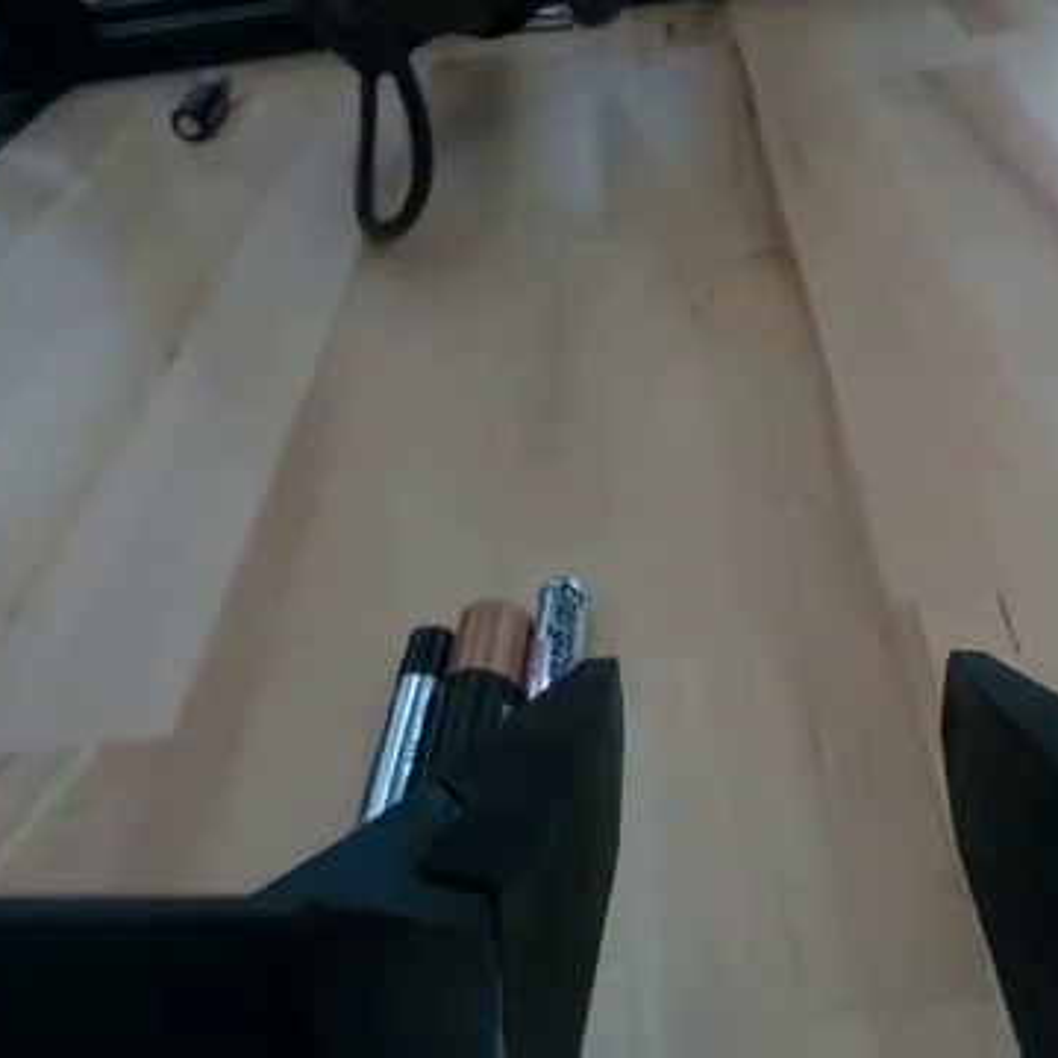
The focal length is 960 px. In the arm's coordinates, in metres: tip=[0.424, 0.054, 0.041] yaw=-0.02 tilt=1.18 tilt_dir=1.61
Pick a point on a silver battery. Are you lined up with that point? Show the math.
Silver battery: pixel (553, 642)
Spot straight below the gripper: (791, 901)
Offset right in the image ≈ -0.039 m
Offset up in the image ≈ 0.046 m
Image right, in the arm's axes = (cos(yaw), sin(yaw)) = (cos(-0.02), sin(-0.02)) = (1.000, -0.020)
Image up, in the arm's axes = (-sin(yaw), cos(yaw)) = (0.020, 1.000)
Move = offset right × image right + offset up × image up = -0.039 × (1.000, -0.020) + 0.046 × (0.020, 1.000) = (-0.038, 0.047) m
New position = tip + move = (0.424, 0.054) + (-0.038, 0.047) = (0.386, 0.101) m
Distance to move = √((-0.038)² + 0.047²) = 0.060 m
Lined up (within 0.02 m)? 0.060 ≥ 0.02, so no
